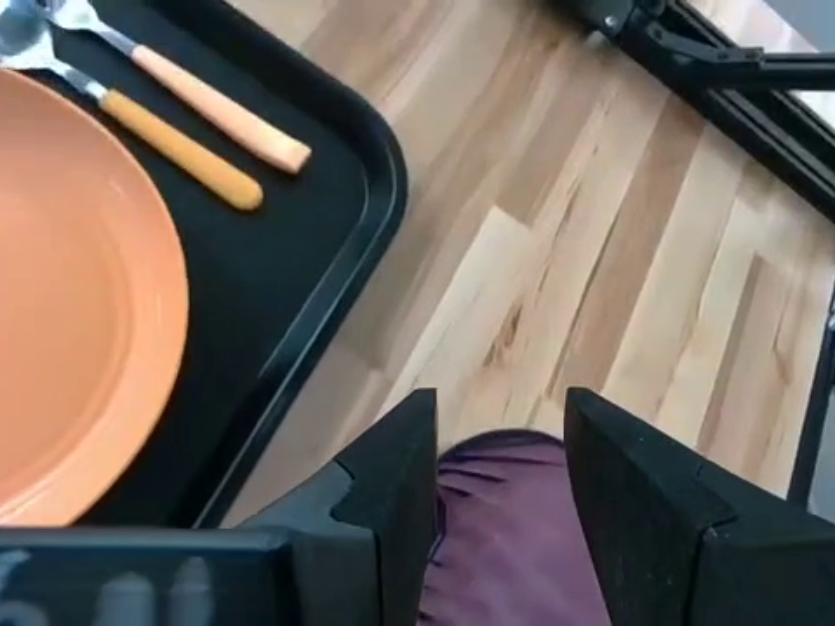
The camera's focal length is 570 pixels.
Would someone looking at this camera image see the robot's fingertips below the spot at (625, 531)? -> no
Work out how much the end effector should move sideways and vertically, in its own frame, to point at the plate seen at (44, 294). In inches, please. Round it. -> 8 to the left, then 1 down
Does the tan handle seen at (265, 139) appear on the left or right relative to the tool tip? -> left
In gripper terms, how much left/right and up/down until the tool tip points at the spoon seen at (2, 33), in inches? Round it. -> 10 to the left, then 4 up
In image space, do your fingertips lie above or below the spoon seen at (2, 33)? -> below
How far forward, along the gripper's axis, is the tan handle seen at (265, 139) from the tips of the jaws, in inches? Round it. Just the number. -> 10
